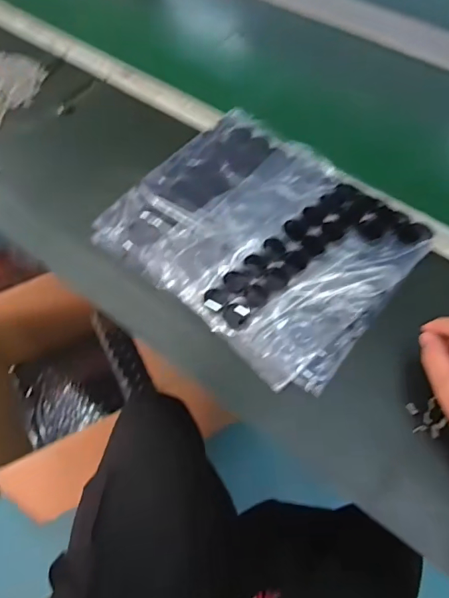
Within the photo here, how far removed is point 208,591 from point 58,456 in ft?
1.243

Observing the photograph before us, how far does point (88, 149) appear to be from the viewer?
2.398ft

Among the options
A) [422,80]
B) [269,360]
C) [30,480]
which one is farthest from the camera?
[422,80]

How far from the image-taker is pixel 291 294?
0.527m

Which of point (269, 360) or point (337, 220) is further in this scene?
point (337, 220)

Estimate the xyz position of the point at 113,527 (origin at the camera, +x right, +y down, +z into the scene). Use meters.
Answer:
(-0.138, 0.285, 0.572)

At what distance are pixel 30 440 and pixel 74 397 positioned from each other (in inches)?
5.89

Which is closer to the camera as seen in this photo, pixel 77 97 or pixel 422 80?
pixel 77 97

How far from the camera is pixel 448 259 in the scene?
550mm

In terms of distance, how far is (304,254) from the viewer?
537 mm

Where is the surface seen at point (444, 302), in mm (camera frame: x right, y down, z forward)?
(258, 5, 536)

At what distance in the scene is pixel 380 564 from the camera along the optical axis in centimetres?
58.6

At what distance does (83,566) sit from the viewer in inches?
21.19

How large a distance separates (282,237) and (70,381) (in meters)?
0.870

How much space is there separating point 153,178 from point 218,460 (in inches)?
18.42

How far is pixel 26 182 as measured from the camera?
678 millimetres

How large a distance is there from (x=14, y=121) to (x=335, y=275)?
54.9 cm

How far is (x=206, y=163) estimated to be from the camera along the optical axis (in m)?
0.641

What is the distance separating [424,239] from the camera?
0.545 meters

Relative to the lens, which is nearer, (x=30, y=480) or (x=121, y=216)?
(x=121, y=216)

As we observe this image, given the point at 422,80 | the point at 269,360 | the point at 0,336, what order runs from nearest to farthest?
the point at 269,360, the point at 422,80, the point at 0,336

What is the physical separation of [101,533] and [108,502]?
0.036 metres

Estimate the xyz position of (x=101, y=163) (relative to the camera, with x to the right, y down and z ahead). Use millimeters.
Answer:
(-189, -208, 726)
